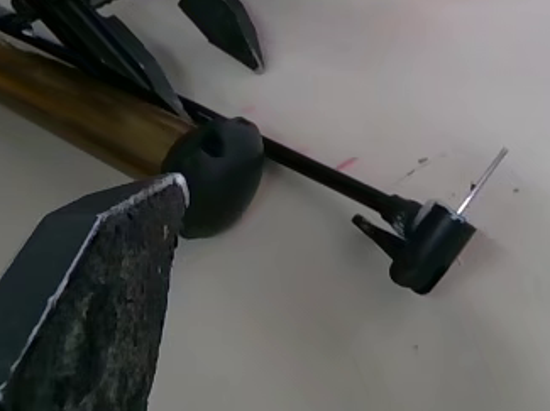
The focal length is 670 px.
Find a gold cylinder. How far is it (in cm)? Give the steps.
Position in the image: (122, 131)
Endpoints: (52, 132), (82, 73)
Apparent span = sqrt((82 - 52)^2 + (132 - 73)^2) = 66 px
Physical span ≈ 2.6 cm
Depth = focal length * physical span / apparent span = 670 * 2.6 / 66 = 26.4 cm
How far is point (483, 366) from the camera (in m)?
0.205
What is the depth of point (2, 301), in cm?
6.3
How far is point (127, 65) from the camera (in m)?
0.260
